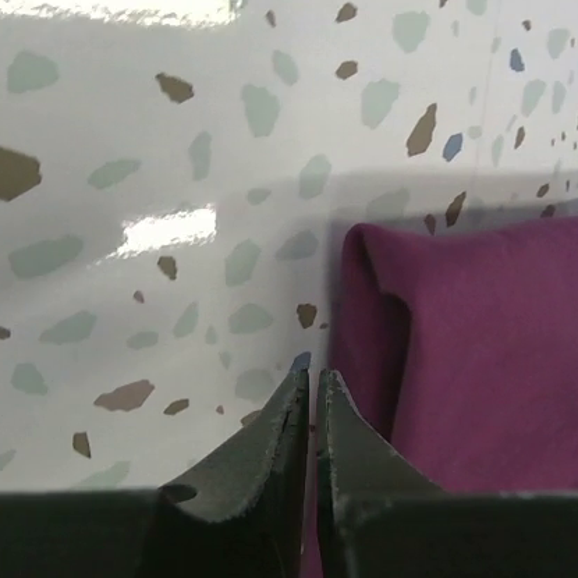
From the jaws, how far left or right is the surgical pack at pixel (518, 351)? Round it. Probably 3 inches right.
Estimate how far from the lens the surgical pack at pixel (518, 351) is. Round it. About 10 inches.
